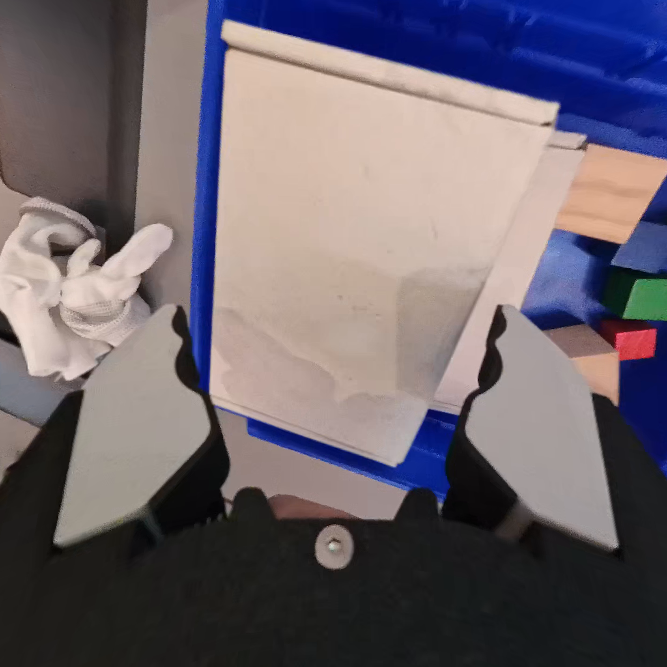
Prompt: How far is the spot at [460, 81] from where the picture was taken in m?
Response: 0.090m

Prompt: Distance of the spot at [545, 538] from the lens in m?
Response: 0.055m

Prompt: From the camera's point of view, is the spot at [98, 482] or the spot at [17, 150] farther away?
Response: the spot at [17, 150]

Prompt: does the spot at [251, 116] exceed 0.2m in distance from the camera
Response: nope

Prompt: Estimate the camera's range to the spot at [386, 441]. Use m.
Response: 0.157m

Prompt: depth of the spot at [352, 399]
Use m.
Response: 0.151m

